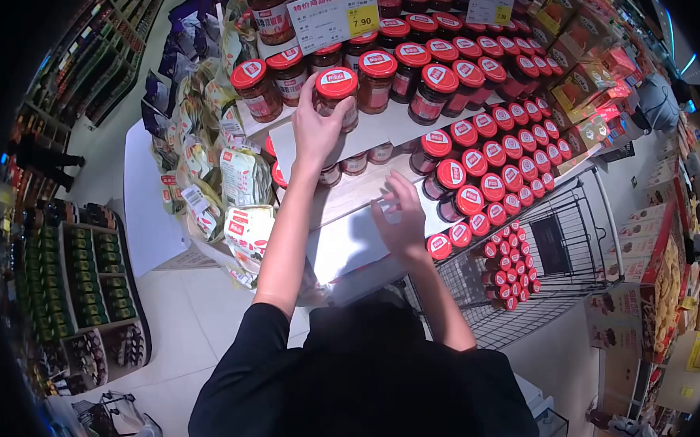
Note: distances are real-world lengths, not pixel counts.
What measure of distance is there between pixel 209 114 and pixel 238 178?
0.845ft

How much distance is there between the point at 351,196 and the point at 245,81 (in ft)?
1.140

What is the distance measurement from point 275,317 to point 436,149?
420 millimetres

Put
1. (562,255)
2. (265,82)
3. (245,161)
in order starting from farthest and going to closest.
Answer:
(562,255) > (245,161) > (265,82)

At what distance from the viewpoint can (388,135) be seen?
0.445 meters

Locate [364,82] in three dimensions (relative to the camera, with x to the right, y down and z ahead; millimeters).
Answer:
(21, -242, 383)

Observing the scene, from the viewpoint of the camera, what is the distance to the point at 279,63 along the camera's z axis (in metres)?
0.325

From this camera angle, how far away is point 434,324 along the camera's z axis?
1.250 feet

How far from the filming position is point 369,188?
575 millimetres

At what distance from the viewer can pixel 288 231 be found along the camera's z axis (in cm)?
35.7

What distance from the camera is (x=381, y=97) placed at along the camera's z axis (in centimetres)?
41.8

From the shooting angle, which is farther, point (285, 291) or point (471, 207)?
point (471, 207)

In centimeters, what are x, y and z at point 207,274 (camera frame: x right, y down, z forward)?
(-92.9, 34.5, 135.9)

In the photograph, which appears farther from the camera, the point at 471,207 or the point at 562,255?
the point at 562,255

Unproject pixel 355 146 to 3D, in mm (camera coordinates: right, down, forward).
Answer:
(9, -136, 449)

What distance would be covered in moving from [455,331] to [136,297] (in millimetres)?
2140

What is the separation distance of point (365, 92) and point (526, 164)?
16.06 inches

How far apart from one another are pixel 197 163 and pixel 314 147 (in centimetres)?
30.4

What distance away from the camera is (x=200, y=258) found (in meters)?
1.046

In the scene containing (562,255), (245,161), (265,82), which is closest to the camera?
(265,82)

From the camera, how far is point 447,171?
0.468 m

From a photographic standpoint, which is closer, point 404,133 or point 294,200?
point 294,200

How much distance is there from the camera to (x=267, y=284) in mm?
360
